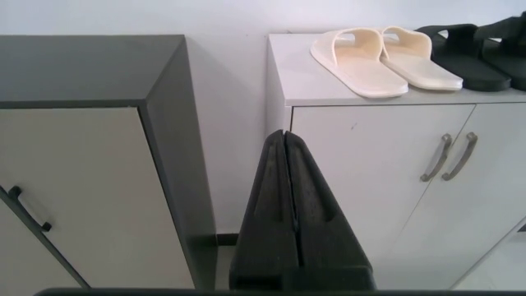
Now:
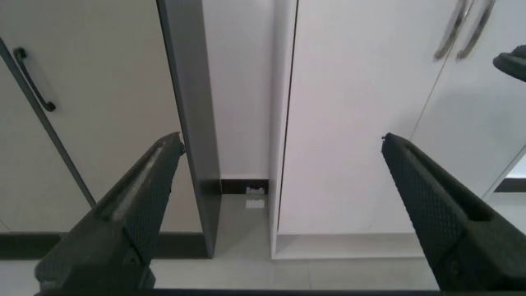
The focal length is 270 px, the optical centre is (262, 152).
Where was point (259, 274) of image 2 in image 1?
out of view
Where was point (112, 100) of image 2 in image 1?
[105, 214]
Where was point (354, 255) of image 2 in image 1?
out of view
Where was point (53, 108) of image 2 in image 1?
[49, 228]
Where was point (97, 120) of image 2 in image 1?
[92, 229]
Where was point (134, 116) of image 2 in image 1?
[128, 224]
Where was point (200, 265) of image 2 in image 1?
out of view
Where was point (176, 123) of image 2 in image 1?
[169, 226]
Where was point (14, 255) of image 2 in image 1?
out of view
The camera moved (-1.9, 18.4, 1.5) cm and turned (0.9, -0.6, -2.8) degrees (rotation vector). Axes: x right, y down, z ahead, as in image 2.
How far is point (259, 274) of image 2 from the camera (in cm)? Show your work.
In image 1: out of view, so can't triangulate
Depth by eye: about 72.5 cm
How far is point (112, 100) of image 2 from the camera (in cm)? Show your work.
In image 1: (105, 214)
Lens distortion: small
With the camera's turn undone = (105, 214) rotated by (-0.9, 0.6, 2.8) degrees = (105, 210)
Disparity in y = 210 - 100 = 110 px
Pixels from centre = 210 - 152 = 58 px
Depth = (focal length * move down - pixels from centre * move ahead) / disparity = (270 * 18.4 - 58 * 1.5) / 110 = (4968 - 87) / 110 = 4881 / 110 = 44.4 cm
